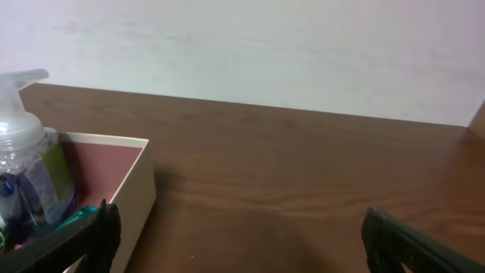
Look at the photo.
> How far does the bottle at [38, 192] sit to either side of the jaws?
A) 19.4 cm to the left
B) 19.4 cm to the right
A)
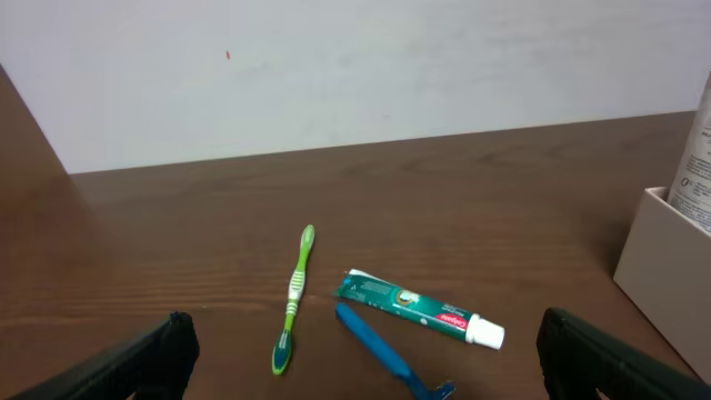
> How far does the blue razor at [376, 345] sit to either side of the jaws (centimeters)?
1.4 cm to the right
